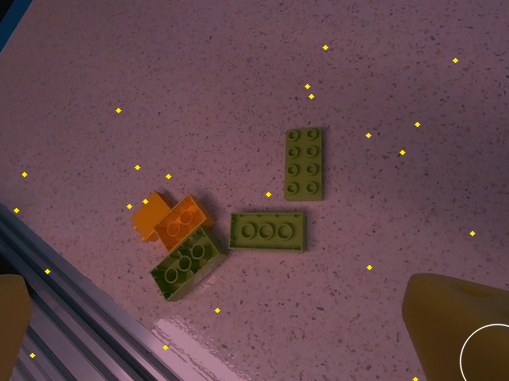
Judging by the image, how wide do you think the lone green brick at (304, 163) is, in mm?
Somewhere near 32 mm.

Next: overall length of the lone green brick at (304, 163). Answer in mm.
I make the lone green brick at (304, 163) about 65 mm.

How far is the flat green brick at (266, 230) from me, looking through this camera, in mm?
That's 320 mm.

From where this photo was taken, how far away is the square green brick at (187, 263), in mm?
338 mm, roughly.

